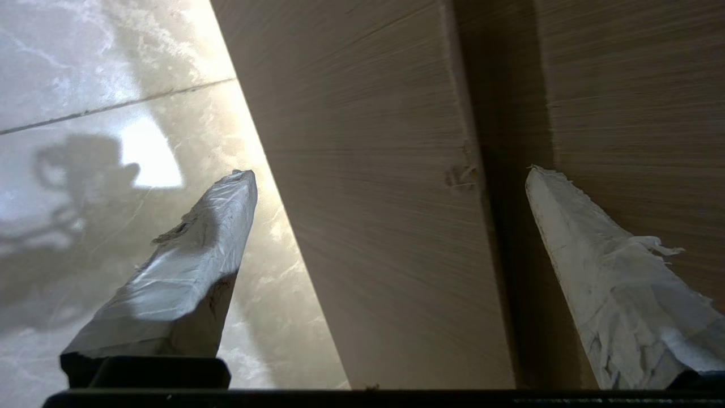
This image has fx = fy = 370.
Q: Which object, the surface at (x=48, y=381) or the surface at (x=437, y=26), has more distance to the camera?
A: The surface at (x=48, y=381)
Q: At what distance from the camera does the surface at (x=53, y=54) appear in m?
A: Approx. 0.417 m
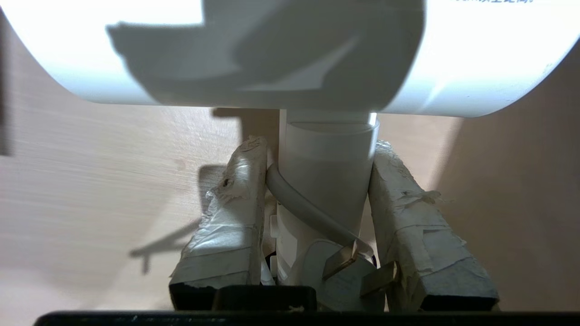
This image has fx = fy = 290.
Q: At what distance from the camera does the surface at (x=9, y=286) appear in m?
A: Approx. 0.428 m
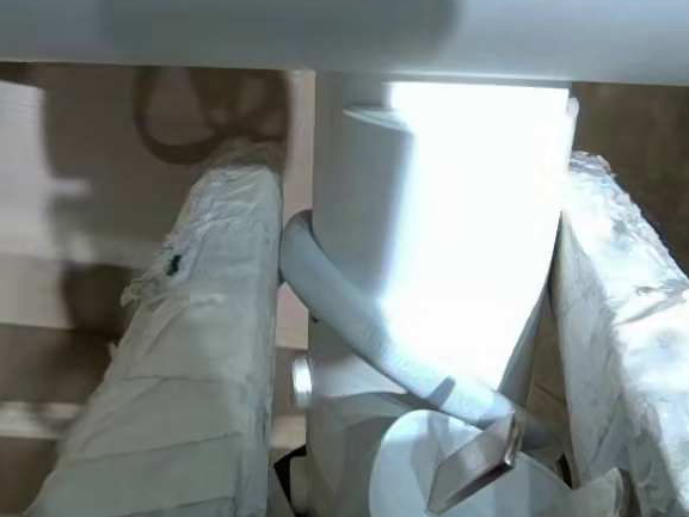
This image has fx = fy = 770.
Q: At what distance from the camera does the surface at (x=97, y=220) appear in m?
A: Approx. 0.482 m
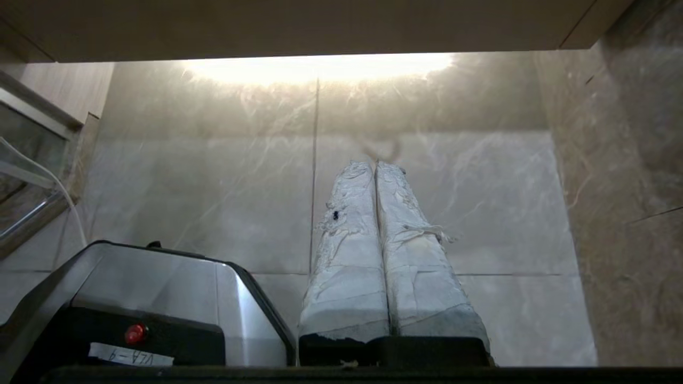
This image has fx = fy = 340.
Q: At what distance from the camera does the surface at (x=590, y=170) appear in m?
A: Approx. 0.677 m
